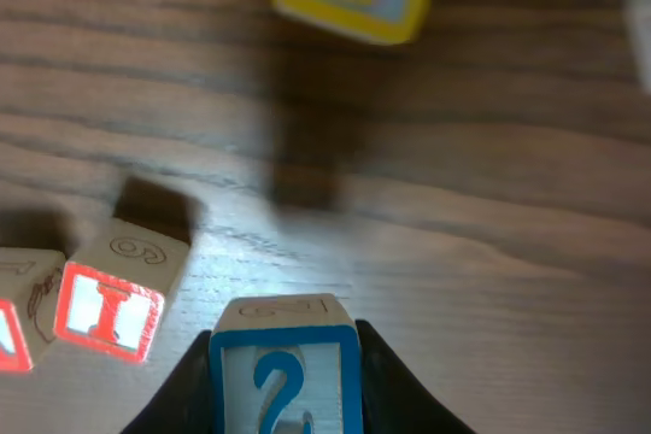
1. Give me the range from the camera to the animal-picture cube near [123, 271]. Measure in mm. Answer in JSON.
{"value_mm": 114}
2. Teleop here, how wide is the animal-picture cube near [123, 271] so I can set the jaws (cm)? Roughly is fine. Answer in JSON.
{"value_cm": 3}
